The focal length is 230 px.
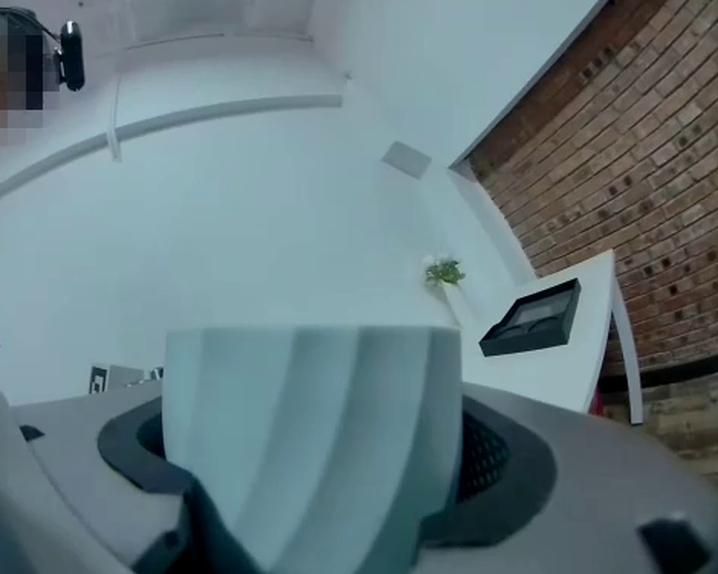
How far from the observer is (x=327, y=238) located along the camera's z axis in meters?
0.841

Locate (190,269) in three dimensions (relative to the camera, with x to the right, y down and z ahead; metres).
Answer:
(-0.529, -0.044, 0.607)

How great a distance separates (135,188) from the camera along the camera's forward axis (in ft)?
1.852

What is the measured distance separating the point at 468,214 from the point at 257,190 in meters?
0.942

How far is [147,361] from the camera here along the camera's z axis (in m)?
0.491

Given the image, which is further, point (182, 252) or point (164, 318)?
point (182, 252)

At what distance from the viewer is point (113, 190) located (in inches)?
20.56

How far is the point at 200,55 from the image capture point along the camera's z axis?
775 millimetres

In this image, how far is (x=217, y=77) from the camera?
78.2cm

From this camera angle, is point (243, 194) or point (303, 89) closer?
point (243, 194)

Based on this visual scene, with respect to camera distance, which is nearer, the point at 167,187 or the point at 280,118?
the point at 167,187

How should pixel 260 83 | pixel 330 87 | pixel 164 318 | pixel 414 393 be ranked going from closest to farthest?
pixel 414 393, pixel 164 318, pixel 260 83, pixel 330 87

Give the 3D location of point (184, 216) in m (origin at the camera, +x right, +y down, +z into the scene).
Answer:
(-0.604, -0.238, 0.632)

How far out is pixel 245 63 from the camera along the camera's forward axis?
881 millimetres

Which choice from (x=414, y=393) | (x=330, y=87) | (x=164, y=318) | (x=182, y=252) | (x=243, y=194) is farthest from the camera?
(x=330, y=87)

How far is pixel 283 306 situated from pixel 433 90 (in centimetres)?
118.8

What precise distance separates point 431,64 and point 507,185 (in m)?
0.681

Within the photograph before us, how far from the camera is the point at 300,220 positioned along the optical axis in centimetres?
81.4

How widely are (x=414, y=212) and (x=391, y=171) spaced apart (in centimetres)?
25.3

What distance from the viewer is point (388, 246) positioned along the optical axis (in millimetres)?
944

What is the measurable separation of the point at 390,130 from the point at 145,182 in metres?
1.111

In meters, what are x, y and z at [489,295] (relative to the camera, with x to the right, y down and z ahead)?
(0.633, 0.051, 1.083)

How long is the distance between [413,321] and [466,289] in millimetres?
357
